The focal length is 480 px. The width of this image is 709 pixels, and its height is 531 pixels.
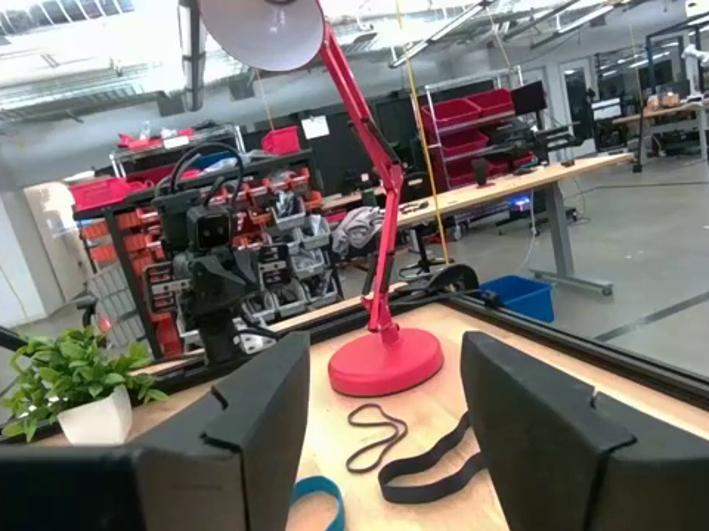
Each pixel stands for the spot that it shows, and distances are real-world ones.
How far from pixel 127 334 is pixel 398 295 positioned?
7.300 ft

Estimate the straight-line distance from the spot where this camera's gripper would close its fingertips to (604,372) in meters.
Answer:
0.453

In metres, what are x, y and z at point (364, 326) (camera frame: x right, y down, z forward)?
(0.015, 0.100, 0.786)

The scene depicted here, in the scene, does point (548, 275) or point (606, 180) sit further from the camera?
point (606, 180)

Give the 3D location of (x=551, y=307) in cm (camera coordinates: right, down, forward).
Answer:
(103.4, 22.2, 254.9)

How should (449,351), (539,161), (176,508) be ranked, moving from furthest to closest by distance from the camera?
(539,161)
(449,351)
(176,508)

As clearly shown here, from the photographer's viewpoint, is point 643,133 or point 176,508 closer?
point 176,508

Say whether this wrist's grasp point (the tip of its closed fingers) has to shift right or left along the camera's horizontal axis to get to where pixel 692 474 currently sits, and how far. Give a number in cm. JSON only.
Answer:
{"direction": "right", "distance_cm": 2.6}

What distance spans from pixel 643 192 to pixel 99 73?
5.671m

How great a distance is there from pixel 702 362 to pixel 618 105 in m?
4.603

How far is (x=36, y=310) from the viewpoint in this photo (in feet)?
16.707

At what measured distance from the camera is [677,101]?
17.948 ft

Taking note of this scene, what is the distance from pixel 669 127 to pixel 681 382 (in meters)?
6.475

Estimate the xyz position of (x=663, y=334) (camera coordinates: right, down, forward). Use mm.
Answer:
(1371, 305, 2157)

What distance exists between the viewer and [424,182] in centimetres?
328.1

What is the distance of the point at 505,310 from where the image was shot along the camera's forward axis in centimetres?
66.4

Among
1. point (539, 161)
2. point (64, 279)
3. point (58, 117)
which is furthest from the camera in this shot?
point (64, 279)

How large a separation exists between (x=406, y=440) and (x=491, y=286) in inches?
96.48

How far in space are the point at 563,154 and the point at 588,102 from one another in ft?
8.755

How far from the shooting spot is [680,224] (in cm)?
361.0

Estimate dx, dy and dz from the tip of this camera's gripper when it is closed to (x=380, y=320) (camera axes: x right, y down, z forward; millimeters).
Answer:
(25, 50, 493)

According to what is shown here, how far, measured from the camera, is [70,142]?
507.5 centimetres

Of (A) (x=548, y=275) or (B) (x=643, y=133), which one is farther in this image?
(B) (x=643, y=133)

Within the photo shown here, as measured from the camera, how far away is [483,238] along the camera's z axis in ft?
15.024

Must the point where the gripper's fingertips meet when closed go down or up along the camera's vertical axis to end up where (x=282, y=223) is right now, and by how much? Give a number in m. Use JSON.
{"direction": "up", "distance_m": 0.217}

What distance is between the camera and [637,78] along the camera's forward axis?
5446mm

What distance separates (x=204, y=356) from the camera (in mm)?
758
